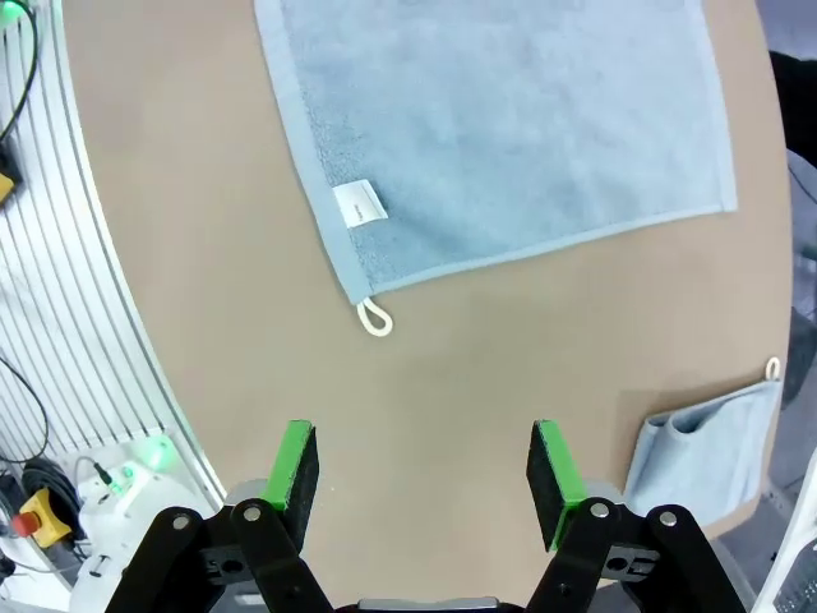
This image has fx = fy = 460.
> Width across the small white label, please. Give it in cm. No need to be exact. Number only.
3
